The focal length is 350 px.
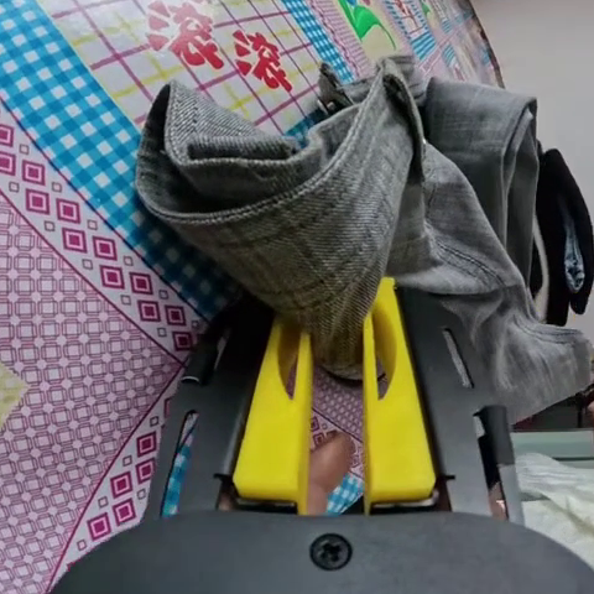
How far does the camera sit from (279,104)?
0.528 feet

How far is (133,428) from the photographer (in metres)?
0.099

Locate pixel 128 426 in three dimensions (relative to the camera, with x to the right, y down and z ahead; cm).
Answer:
(-5.3, 3.9, 9.9)

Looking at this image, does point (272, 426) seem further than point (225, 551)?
Yes

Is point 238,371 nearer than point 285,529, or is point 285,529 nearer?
point 285,529

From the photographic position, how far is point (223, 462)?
0.070 meters

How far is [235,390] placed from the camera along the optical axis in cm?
8.5

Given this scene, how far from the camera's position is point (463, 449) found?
0.212 feet

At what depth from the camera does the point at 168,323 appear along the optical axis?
0.369 ft

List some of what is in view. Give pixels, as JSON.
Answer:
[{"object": "gray jeans", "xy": [326, 194]}]

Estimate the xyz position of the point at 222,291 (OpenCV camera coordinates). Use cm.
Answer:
(-2.8, -0.2, 12.8)

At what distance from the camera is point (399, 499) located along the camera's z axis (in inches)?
2.40

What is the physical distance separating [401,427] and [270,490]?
3.1 cm

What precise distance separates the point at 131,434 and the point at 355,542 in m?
0.080

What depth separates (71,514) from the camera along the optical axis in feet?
0.266

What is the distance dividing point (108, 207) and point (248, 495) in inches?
3.54

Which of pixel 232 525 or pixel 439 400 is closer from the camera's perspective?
pixel 232 525

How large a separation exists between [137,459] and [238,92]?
151mm
